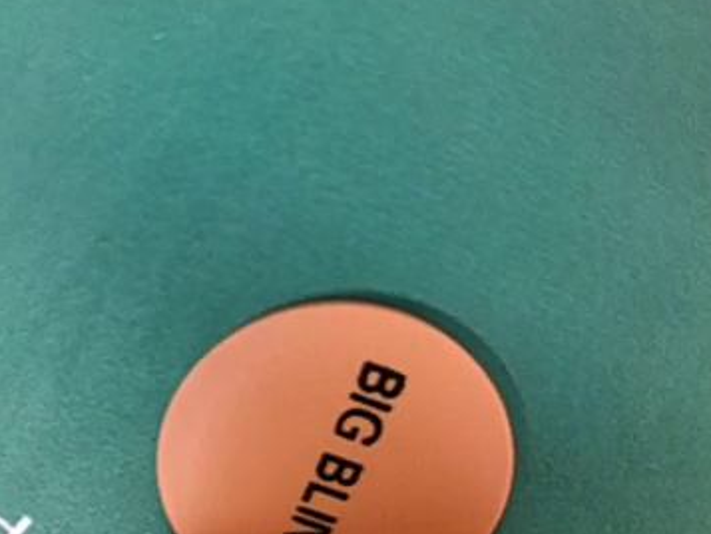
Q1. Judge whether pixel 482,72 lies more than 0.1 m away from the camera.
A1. No.

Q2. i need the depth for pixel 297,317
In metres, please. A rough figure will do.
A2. Around 0.08 m.

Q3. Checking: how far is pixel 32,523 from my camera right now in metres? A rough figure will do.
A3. Around 0.09 m.

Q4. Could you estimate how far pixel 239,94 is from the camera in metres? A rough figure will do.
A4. Around 0.08 m.

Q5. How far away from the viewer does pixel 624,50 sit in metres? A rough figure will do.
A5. Around 0.08 m.

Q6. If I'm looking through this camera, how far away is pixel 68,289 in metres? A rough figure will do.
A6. Around 0.09 m.

